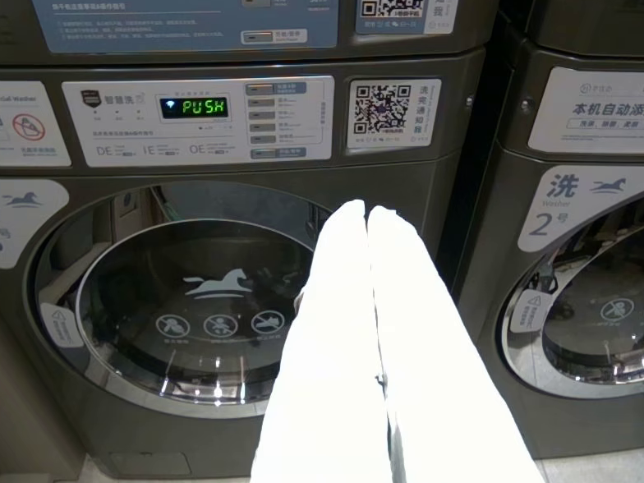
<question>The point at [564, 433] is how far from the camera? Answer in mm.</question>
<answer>Approximately 1172 millimetres</answer>
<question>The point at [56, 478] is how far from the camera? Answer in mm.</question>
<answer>Approximately 1188 millimetres</answer>
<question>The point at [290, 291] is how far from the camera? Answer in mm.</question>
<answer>Approximately 812 millimetres</answer>
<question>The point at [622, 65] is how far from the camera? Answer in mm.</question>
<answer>Approximately 588 millimetres</answer>
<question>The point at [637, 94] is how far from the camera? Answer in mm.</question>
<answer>Approximately 612 millimetres</answer>
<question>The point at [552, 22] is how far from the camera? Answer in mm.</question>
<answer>Approximately 575 millimetres</answer>
